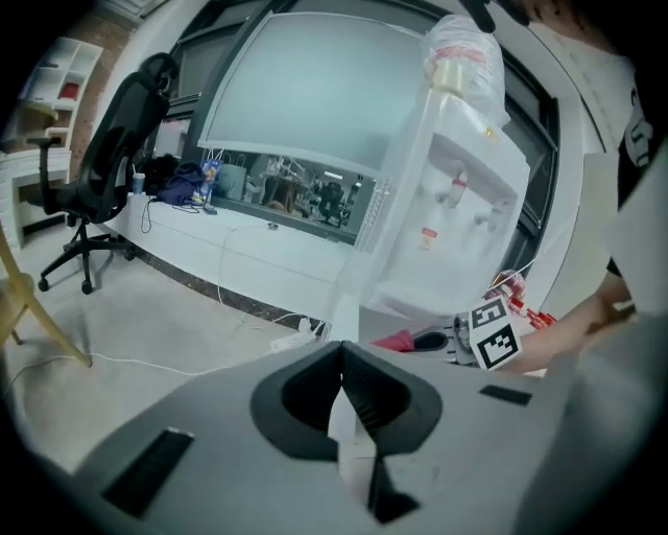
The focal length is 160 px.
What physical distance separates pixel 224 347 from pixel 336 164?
98.6 centimetres

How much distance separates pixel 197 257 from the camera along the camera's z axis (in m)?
0.586

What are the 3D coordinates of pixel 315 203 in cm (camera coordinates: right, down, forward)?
(-12.7, -36.0, 85.5)

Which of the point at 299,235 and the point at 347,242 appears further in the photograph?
the point at 347,242

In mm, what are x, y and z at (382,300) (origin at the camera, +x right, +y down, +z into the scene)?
(86, 66, 294)

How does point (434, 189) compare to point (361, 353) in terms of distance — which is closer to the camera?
point (361, 353)

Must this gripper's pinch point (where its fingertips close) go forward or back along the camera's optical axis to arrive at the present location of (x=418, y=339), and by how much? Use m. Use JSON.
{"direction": "forward", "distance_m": 0.150}

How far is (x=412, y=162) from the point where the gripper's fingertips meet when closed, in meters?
0.270

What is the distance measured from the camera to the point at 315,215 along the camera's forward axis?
87.6 cm

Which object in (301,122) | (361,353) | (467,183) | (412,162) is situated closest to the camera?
(361,353)

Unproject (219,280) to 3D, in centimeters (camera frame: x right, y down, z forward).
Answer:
(-53.8, 6.5, 61.5)

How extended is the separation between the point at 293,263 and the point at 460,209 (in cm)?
53.9

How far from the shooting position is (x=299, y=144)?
2.384 feet

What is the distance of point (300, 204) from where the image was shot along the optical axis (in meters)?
0.862

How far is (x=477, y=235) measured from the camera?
274mm

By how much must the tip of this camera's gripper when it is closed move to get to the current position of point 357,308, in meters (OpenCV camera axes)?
(0.030, 0.030, 0.192)

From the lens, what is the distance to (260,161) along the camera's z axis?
0.799 m

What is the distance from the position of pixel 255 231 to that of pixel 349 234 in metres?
0.494

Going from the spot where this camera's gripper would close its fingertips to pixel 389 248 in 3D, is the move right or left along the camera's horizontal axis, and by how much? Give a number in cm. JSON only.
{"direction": "right", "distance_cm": 8.1}

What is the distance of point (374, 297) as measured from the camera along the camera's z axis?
296 millimetres

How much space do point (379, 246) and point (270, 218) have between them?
75.3cm

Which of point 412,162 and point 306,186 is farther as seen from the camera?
point 306,186

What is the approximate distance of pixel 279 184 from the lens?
839 mm

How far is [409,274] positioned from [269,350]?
554 mm

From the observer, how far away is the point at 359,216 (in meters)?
0.867

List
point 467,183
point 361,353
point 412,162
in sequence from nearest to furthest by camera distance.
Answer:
point 361,353 < point 412,162 < point 467,183

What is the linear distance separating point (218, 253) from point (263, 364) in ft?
2.285
